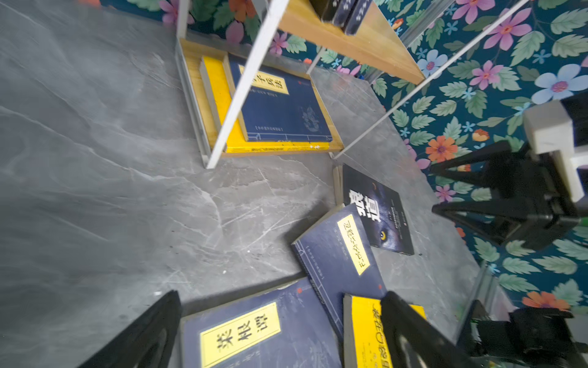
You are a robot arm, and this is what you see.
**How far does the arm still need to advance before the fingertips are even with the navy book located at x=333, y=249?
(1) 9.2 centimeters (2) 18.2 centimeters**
2

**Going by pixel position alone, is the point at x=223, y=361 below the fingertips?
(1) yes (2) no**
1

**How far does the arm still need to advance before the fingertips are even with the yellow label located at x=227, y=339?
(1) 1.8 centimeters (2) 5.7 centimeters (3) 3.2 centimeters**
2

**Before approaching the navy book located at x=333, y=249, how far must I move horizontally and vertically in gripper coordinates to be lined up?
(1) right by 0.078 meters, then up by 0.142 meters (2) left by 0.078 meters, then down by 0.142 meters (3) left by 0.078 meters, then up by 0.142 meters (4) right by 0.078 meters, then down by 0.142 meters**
4

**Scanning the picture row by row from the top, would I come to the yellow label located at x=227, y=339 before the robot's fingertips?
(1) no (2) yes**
1

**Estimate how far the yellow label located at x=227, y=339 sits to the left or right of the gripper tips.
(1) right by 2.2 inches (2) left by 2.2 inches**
2

